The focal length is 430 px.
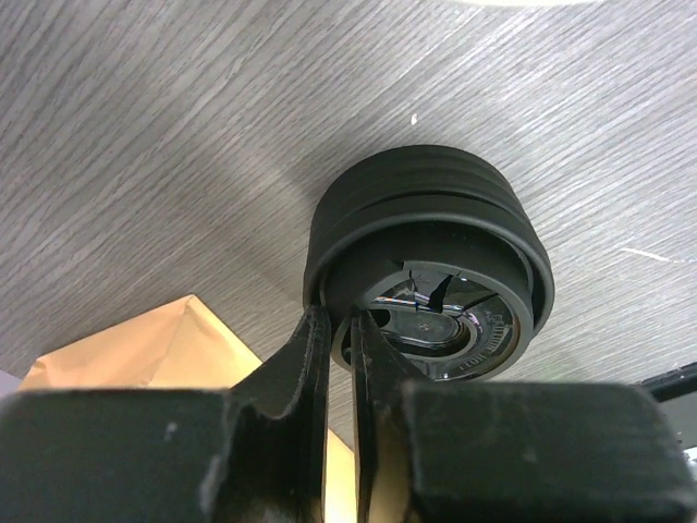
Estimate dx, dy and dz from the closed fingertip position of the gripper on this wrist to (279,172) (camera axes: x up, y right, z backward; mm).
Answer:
(53, -24, -15)

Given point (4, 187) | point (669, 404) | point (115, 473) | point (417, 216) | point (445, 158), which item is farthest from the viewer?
point (669, 404)

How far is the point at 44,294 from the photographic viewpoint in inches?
8.15

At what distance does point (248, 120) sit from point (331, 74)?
3.4 centimetres

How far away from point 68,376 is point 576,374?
273 mm

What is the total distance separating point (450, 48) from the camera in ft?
0.447

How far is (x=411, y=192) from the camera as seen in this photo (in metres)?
0.133

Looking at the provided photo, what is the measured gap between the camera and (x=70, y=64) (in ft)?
0.458

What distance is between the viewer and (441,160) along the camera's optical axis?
0.146 metres

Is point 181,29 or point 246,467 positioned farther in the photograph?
point 181,29

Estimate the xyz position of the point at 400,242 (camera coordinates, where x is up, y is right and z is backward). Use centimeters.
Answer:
(0.6, 1.5, -12.8)

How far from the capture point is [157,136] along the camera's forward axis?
15.5 centimetres

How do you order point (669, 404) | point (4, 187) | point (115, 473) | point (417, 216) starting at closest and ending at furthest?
point (115, 473)
point (417, 216)
point (4, 187)
point (669, 404)

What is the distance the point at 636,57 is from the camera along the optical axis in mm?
137

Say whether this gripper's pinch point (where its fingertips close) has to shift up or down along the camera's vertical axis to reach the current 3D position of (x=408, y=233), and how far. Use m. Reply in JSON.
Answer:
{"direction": "up", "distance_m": 0.027}

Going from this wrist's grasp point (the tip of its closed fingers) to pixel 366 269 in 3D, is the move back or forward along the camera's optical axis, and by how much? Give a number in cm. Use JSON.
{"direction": "back", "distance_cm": 1.9}

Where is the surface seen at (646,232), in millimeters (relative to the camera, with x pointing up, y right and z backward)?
(13, 128, -182)

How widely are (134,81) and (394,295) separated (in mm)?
113

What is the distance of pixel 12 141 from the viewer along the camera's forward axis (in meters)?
0.157

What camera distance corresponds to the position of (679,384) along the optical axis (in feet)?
0.827

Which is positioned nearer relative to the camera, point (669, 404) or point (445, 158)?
point (445, 158)

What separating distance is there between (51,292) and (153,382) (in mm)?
84

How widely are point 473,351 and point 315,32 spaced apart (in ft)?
0.393

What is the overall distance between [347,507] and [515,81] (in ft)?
0.839

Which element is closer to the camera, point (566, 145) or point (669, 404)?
point (566, 145)

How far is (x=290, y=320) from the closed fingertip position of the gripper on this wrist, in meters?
0.075

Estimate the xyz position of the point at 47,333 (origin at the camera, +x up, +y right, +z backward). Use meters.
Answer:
(-0.038, -0.162, -0.226)
